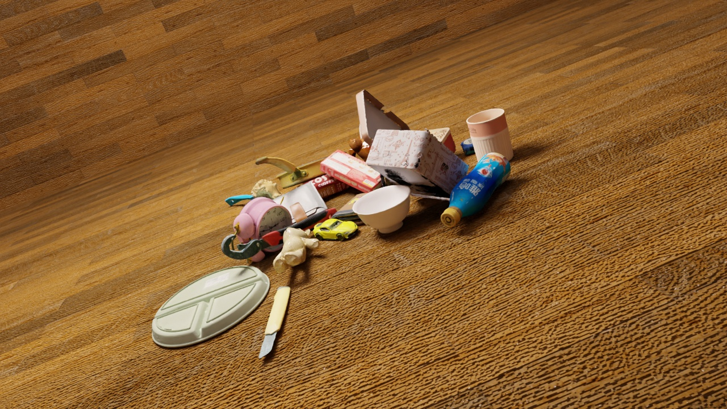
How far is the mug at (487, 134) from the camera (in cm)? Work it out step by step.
Edge pixels: (498, 108), (509, 161)
True span ≈ 12.0 cm
Span in the image = √((509 - 498)² + (161 - 108)²) = 54 px
Focal length ≈ 520 px
Depth = focal length · true span / span in the image = 520 · 12.0 / 54 = 115.6 cm
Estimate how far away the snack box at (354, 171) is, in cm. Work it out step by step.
Edge pixels: (325, 158), (380, 186)
True span ≈ 15.1 cm
Span in the image = √((380 - 325)² + (186 - 158)²) = 62 px
Depth = focal length · true span / span in the image = 520 · 15.1 / 62 = 126.6 cm
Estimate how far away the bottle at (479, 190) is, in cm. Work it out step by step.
Edge pixels: (502, 154), (444, 225)
True span ≈ 17.0 cm
Span in the image = √((502 - 444)² + (225 - 154)²) = 92 px
Depth = focal length · true span / span in the image = 520 · 17.0 / 92 = 96.1 cm
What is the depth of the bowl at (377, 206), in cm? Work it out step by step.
Edge pixels: (352, 209), (409, 209)
True span ≈ 11.1 cm
Span in the image = 409 - 352 = 57 px
Depth = focal length · true span / span in the image = 520 · 11.1 / 57 = 101.3 cm
